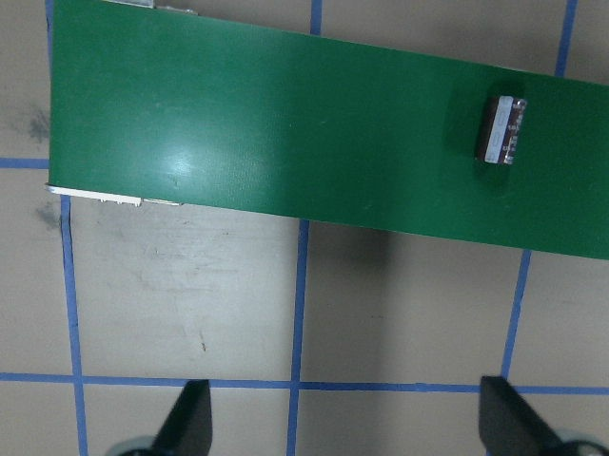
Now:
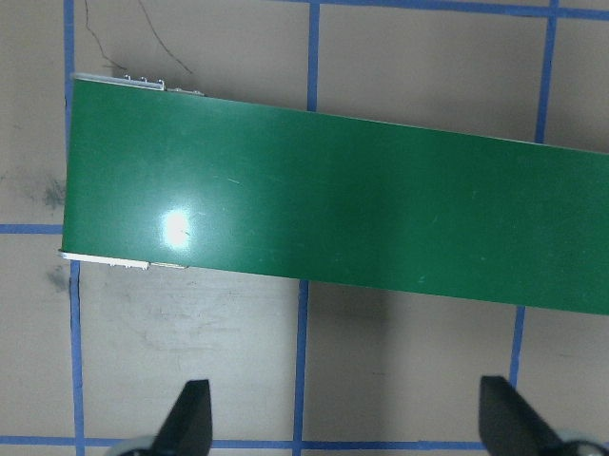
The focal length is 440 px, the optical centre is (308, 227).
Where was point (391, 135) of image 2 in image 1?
[402, 63]
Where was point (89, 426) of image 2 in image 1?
[87, 364]
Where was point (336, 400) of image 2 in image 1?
[335, 342]
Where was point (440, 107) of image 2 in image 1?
[454, 37]
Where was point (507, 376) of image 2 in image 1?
[508, 321]
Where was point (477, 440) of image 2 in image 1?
[473, 382]
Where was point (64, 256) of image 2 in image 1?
[52, 190]
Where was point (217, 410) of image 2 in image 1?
[215, 350]
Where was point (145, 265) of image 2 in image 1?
[137, 201]
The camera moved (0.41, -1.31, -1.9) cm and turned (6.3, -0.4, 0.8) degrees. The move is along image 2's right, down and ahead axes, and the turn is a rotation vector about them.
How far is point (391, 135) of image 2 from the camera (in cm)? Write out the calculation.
In image 1: (402, 63)
Lens distortion: small
Corrected for the turn = (402, 63) rotated by (-6.3, 0.4, -0.8) degrees = (400, 115)
Disparity in y = 115 − 135 = -20 px
Pixels from centre = 115 − 227 = -112 px
Depth = (focal length × move down − pixels from centre × move ahead) / disparity = (440 × (-1.31) − (-112) × (-1.9)) / (-20) = (-576.4 − 212.8) / (-20) = -789.2 / (-20) = 39.5 cm
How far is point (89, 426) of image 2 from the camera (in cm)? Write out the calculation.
In image 1: (87, 364)
Lens distortion: small
Corrected for the turn = (87, 364) rotated by (-6.3, 0.4, -0.8) degrees = (84, 422)
Disparity in x = 84 − 89 = -5 px, too small to triangulate
Depth by eye ≈ 48.6 cm
